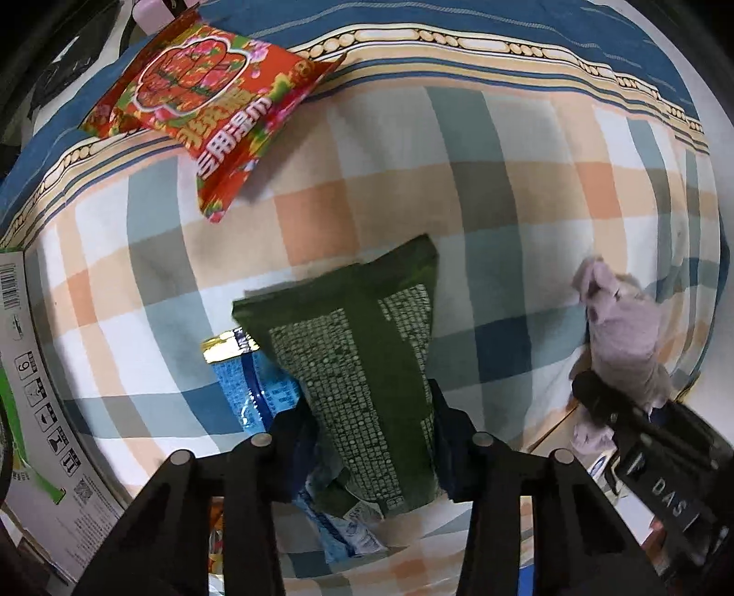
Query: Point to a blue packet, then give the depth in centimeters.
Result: (258,390), 9.9 centimetres
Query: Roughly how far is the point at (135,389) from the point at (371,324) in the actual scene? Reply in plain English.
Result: Going straight from the point at (135,389) to the point at (371,324) covers 11.5 centimetres.
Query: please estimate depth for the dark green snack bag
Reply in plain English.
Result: The distance between the lens and the dark green snack bag is 8.4 centimetres.
